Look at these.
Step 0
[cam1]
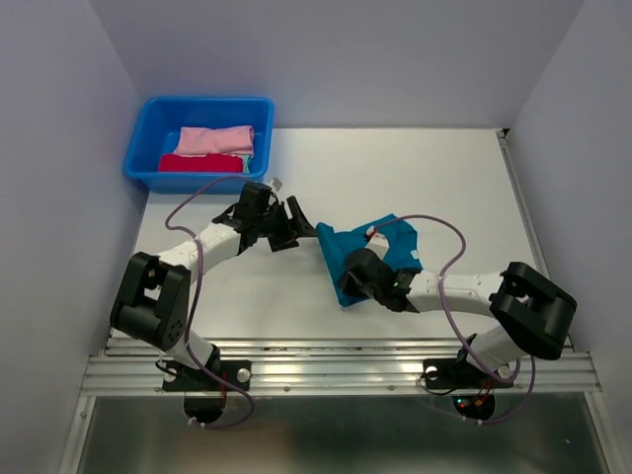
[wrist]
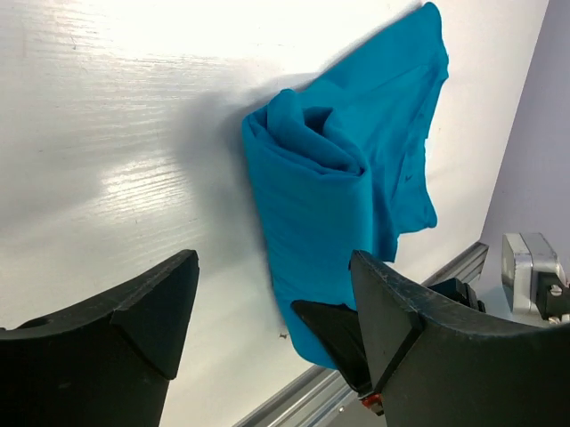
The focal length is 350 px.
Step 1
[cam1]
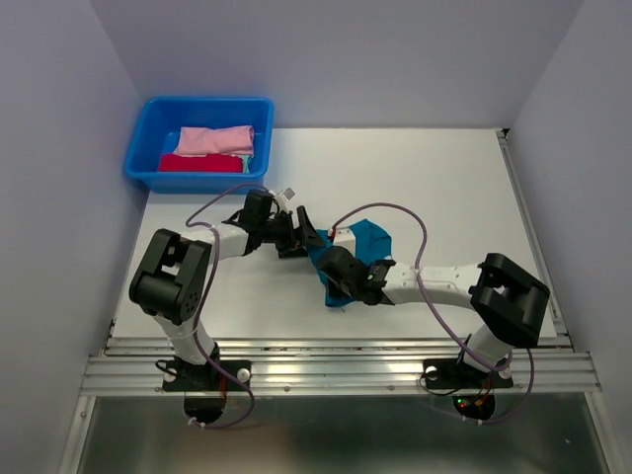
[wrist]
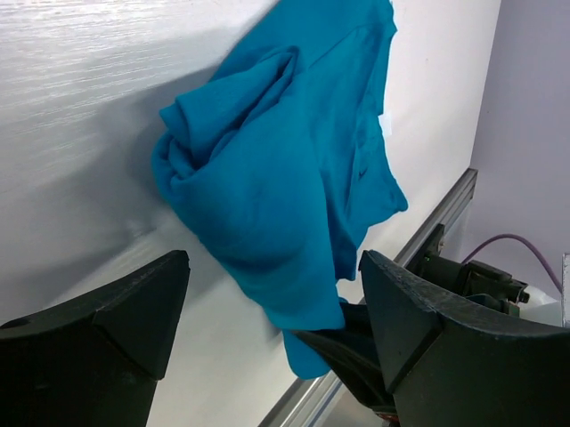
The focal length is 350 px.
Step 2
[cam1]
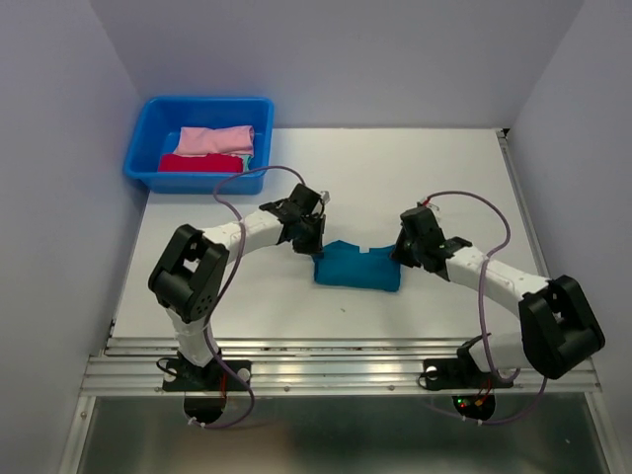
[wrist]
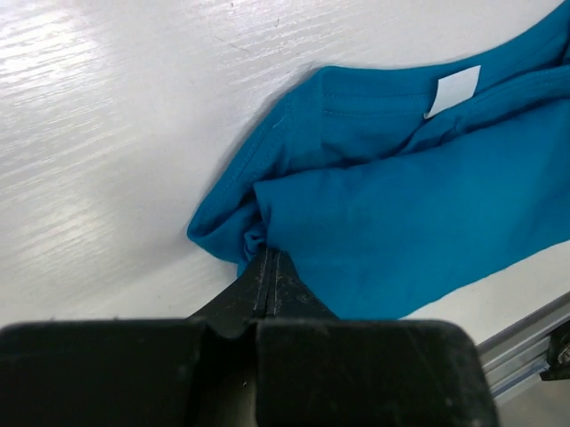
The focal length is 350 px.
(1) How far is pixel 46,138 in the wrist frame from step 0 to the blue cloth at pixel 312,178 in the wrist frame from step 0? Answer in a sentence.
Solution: In the real scene, pixel 46,138 in the wrist frame from step 0 and the blue cloth at pixel 312,178 in the wrist frame from step 0 are separated by 12.9 centimetres, point to point.
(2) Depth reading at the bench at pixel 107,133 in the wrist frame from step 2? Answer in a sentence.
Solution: Looking through the camera, the bench at pixel 107,133 in the wrist frame from step 2 is about 13.1 centimetres away.
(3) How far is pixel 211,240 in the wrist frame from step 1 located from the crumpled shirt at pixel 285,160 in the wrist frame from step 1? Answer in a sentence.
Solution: The real-world distance between pixel 211,240 in the wrist frame from step 1 and the crumpled shirt at pixel 285,160 in the wrist frame from step 1 is approximately 4.7 centimetres.
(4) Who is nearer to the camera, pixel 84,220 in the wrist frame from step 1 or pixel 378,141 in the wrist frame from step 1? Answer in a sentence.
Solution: Between pixel 84,220 in the wrist frame from step 1 and pixel 378,141 in the wrist frame from step 1, the lens is nearest to pixel 84,220 in the wrist frame from step 1.
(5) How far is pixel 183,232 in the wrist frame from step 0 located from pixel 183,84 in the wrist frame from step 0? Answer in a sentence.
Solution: The vector from pixel 183,232 in the wrist frame from step 0 to pixel 183,84 in the wrist frame from step 0 has a length of 8.5 centimetres.
